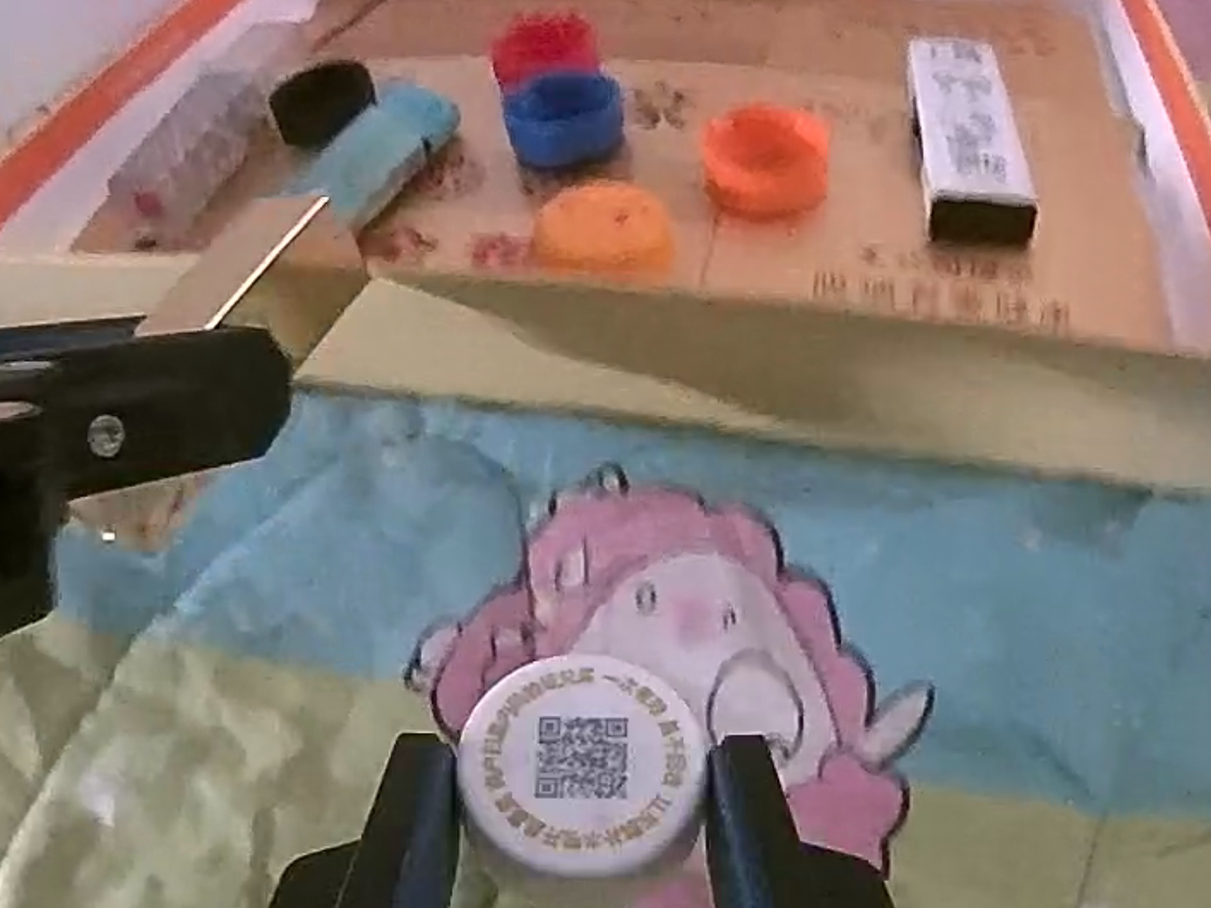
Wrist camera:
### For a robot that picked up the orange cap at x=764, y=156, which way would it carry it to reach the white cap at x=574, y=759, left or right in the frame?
left

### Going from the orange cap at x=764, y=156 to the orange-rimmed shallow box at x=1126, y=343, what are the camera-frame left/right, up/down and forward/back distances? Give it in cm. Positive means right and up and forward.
(4.5, -5.4, -8.2)

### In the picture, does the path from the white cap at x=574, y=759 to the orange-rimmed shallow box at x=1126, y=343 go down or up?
up

